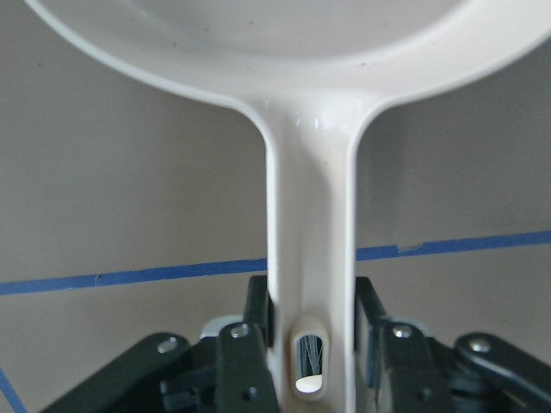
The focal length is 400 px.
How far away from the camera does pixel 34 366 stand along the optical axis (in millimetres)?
274

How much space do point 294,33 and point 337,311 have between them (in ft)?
0.398

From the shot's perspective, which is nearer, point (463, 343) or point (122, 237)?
point (463, 343)

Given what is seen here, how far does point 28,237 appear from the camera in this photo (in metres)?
0.233

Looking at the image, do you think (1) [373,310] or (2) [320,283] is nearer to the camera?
(1) [373,310]

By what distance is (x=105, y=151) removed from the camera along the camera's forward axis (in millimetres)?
215

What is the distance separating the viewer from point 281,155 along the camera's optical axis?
5.80 inches

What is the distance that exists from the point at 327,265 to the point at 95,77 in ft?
0.482

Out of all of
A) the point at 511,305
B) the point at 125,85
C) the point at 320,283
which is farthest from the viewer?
the point at 511,305

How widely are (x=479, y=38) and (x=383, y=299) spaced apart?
0.167 meters

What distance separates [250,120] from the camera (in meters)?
0.210

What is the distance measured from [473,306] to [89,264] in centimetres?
25.1

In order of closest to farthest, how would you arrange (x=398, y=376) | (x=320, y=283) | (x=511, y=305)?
(x=398, y=376) < (x=320, y=283) < (x=511, y=305)

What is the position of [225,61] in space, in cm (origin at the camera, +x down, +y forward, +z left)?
(-6.3, 17.3, 2.3)

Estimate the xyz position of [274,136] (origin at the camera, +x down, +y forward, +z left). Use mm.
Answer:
(-25, 146, 2)

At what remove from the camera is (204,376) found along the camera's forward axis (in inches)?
4.02

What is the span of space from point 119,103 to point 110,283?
4.48 inches

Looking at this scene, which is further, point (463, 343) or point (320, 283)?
point (320, 283)

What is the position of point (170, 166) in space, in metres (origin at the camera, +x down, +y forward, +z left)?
(-0.022, 0.220, 0.060)

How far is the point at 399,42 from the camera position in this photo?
17.8cm

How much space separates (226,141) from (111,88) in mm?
63

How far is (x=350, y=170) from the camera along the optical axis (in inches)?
5.66

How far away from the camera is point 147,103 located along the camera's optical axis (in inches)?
8.04
